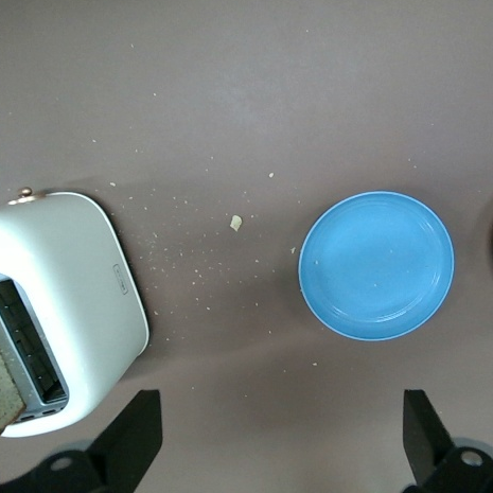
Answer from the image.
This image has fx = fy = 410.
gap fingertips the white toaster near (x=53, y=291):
0.311 metres
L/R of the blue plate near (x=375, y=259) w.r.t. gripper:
Right
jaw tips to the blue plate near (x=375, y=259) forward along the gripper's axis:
0.375 metres
